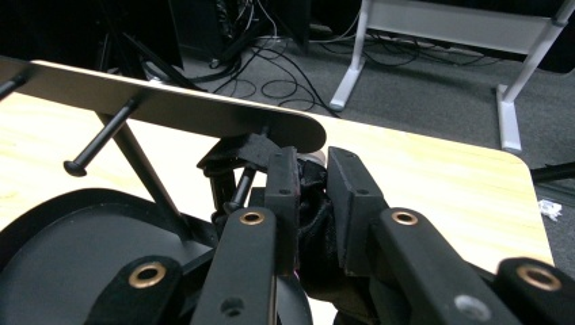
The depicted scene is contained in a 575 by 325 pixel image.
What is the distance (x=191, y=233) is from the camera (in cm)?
28.0

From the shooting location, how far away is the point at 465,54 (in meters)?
1.72

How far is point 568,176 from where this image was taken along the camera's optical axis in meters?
0.96

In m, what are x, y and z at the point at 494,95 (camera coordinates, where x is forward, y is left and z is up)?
(1.466, -1.040, 0.336)

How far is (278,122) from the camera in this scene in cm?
10.4

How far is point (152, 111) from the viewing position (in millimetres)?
139

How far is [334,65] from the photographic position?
5.499ft

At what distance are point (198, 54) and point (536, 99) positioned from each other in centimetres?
179.4

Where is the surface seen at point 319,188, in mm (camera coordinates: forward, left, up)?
(108, -12, -10)

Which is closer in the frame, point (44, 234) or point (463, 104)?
point (44, 234)

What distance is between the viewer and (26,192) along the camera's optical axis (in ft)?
1.09

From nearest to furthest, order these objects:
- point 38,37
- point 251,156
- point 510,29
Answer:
point 251,156
point 38,37
point 510,29

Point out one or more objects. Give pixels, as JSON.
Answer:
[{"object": "pegs", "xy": [239, 188]}]

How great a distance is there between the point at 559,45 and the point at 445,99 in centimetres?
67.7

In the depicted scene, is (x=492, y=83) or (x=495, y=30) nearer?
(x=495, y=30)

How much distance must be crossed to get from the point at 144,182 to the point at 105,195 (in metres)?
0.13

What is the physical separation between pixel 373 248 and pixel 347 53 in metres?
1.84

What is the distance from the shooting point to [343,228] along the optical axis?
0.08m
